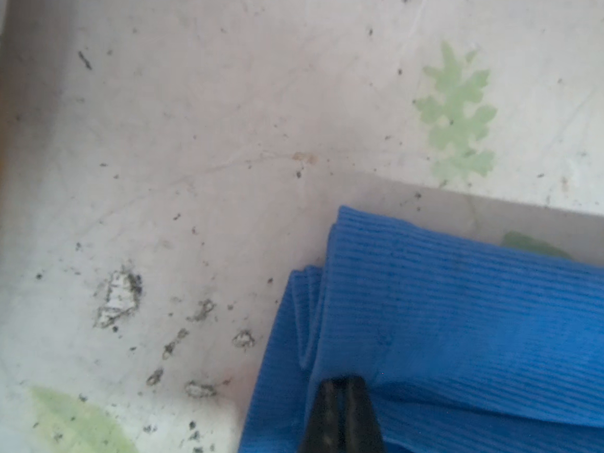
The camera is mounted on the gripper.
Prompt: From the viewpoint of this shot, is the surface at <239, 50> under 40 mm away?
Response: Nope.

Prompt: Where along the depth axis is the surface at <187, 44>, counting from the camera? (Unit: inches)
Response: About 3.7 in.

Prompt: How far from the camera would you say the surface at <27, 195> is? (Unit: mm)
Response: About 104 mm.

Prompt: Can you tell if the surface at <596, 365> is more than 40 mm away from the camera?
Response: Yep.

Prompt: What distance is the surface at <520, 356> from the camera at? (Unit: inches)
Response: About 3.4 in.

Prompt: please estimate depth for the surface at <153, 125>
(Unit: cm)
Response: About 9.8 cm.

